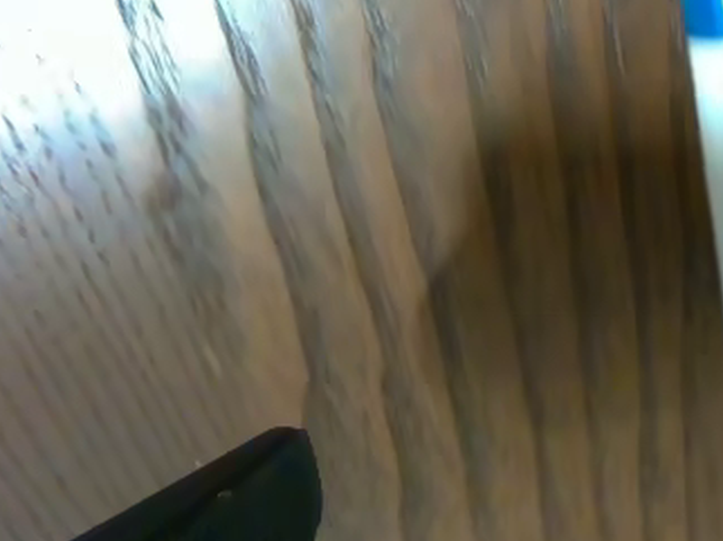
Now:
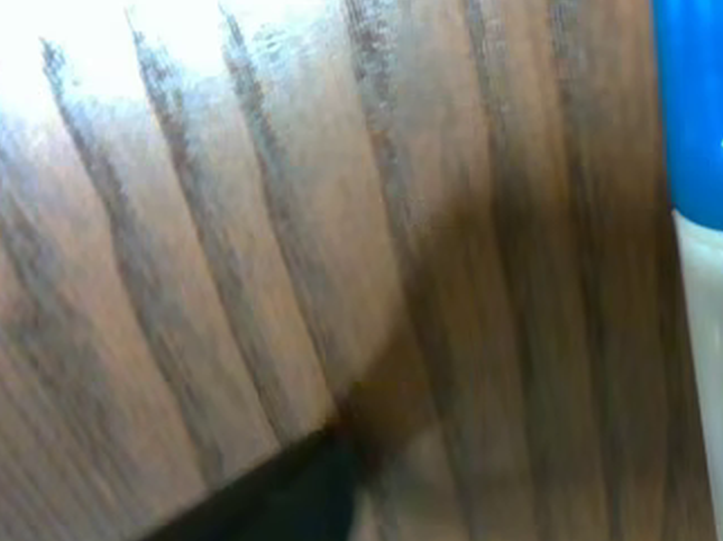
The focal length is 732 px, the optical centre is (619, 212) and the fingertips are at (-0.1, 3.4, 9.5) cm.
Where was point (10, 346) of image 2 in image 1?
[147, 226]
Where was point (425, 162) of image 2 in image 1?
[497, 36]
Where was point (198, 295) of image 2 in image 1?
[313, 166]
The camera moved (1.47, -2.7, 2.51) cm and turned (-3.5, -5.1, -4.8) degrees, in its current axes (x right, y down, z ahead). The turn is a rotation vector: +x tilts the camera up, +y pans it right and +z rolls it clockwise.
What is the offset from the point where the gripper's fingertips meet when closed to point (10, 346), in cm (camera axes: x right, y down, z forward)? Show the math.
Match in image 1: (147, 226)
Lens distortion: small
Without the rotation = (147, 226) rotated by (3.5, 5.1, 4.8) degrees = (236, 147)
Parallax in x = 236 - 10 = 226 px
Pixels from centre = 236 - 619 = -383 px
Depth = (focal length · move right - pixels from centre · move ahead) / parallax = (732 · 1.47 - (-383) · 2.51) / 226 = (1076.04 - (-961.33)) / 226 = 2037.37 / 226 = 9.0 cm
Right of the camera = (x - centre x) · depth / focal length = (10 - 619) · 9.0 / 732 = -7.5 cm
Down from the camera = (y - centre y) · depth / focal length = (346 - 212) · 9.0 / 732 = 1.6 cm
Offset = (right, down, depth) - fingertips = (-7.5, 1.6, 9.0) - (-0.1, 3.4, 9.5) = (-7.4, -1.8, -0.5) cm
Is that point where the fingertips would close? no
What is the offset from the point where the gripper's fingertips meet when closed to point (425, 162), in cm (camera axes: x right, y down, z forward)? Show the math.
Match in image 1: (497, 36)
Lens distortion: small
Without the rotation = (497, 36) rotated by (3.5, 5.1, 4.8) degrees = (579, -17)
Parallax in y = -17 - 162 = -179 px
Pixels from centre = -17 - 212 = -229 px
Depth = (focal length · move down - pixels from centre · move ahead) / parallax = (732 · (-2.7) - (-229) · 2.51) / (-179) = (-1976.4 - (-574.79)) / (-179) = -1401.61 / (-179) = 7.8 cm
Right of the camera = (x - centre x) · depth / focal length = (425 - 619) · 7.8 / 732 = -2.1 cm
Down from the camera = (y - centre y) · depth / focal length = (162 - 212) · 7.8 / 732 = -0.5 cm
Offset = (right, down, depth) - fingertips = (-2.1, -0.5, 7.8) - (-0.1, 3.4, 9.5) = (-2.0, -3.9, -1.7) cm
Is that point where the fingertips would close? no
